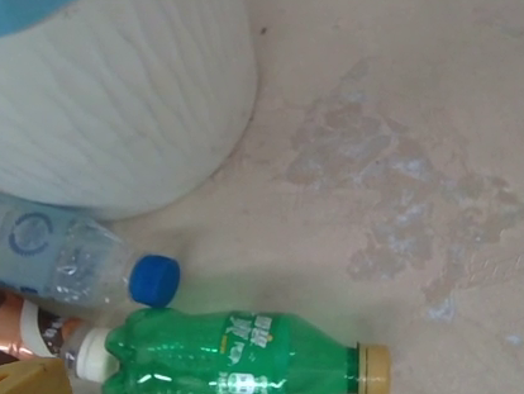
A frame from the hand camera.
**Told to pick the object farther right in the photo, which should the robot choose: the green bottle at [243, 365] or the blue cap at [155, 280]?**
The green bottle

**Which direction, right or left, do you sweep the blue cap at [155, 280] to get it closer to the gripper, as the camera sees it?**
Right

